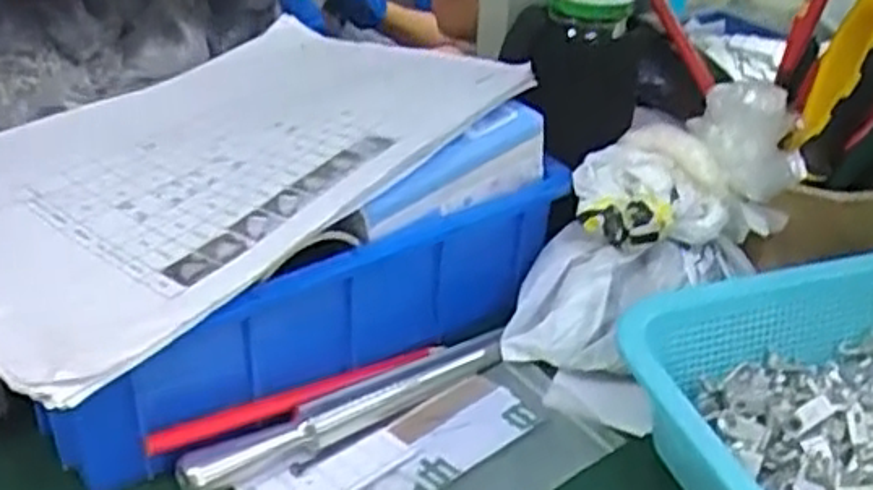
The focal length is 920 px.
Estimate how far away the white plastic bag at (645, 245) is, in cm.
48.2
